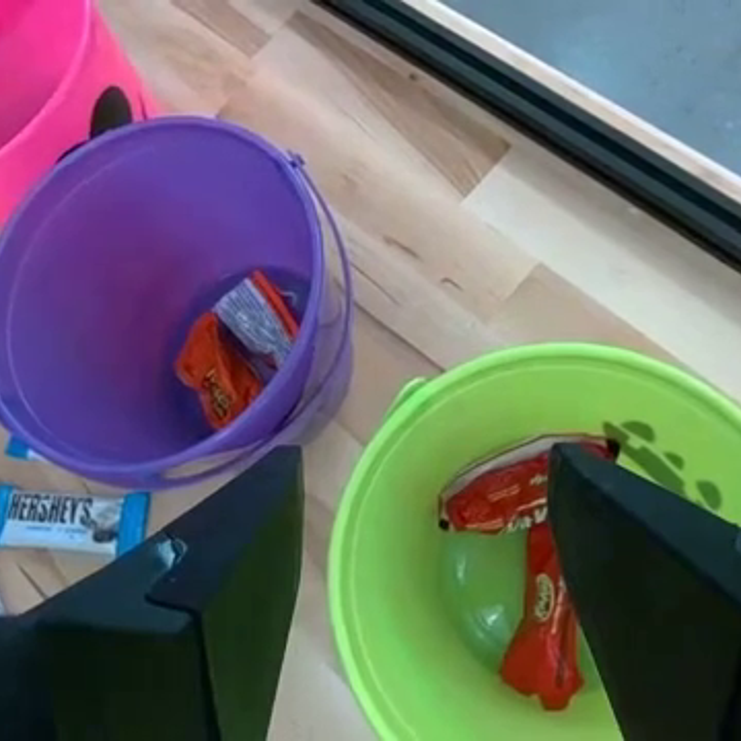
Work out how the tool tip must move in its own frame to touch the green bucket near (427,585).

0.011 m right; 0.139 m down; 0.150 m forward

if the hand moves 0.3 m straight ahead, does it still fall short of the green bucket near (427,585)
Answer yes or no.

No

